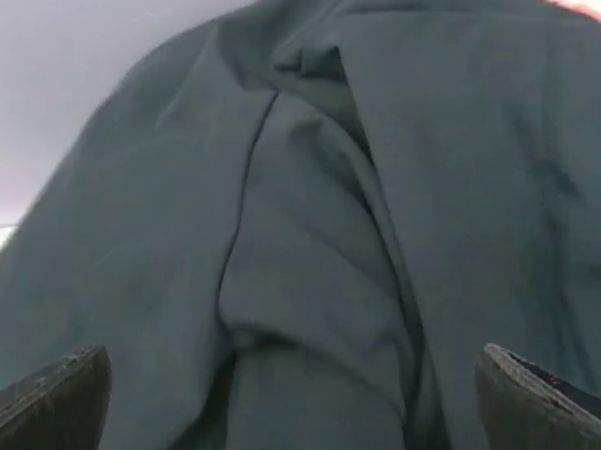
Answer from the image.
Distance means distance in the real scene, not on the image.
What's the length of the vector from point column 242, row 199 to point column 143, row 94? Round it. Approximately 8 centimeters.
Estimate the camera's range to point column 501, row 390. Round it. Approximately 13 centimeters.
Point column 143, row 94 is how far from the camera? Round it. Approximately 28 centimeters.
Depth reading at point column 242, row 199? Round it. Approximately 23 centimeters.
